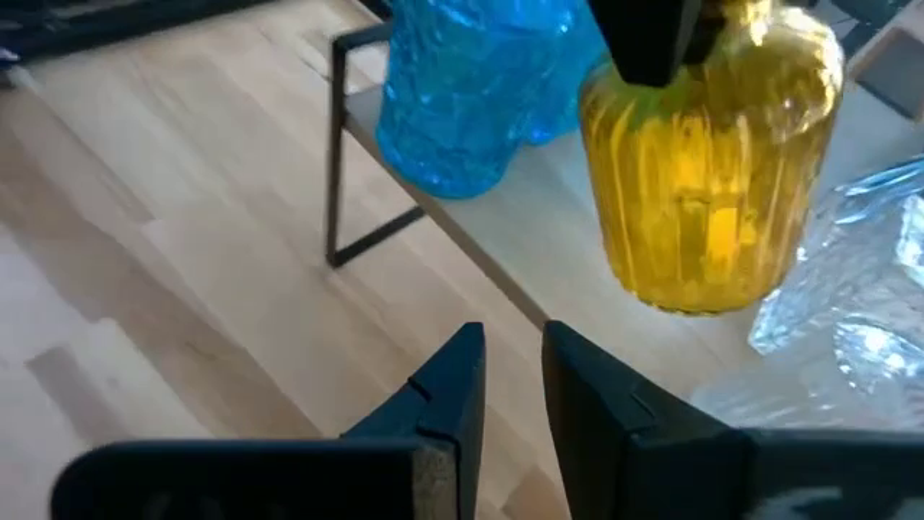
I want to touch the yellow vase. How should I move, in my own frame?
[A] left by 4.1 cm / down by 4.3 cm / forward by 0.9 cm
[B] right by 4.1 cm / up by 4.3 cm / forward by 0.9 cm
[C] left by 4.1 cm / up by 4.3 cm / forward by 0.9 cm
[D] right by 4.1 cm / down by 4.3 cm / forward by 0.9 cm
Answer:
B
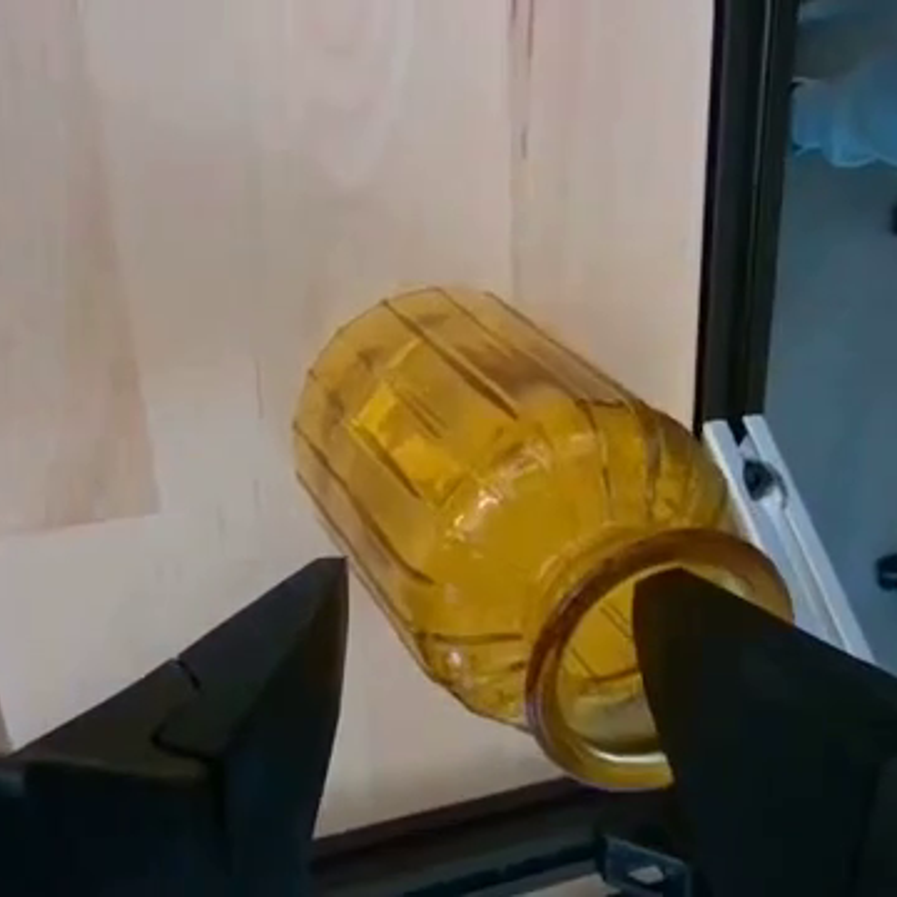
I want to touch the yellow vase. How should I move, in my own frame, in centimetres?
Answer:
right by 0.1 cm / up by 1.4 cm / forward by 0.4 cm
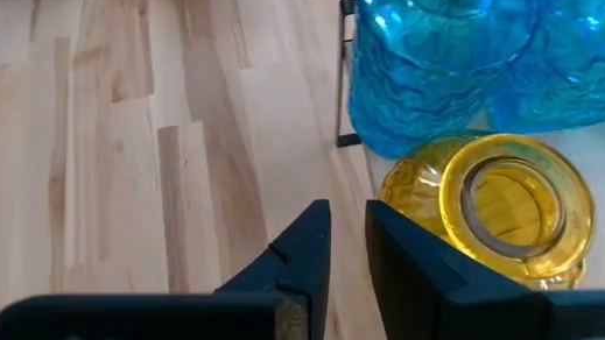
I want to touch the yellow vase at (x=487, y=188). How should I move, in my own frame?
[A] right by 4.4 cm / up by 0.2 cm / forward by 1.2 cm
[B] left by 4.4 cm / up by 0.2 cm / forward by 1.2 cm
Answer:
A
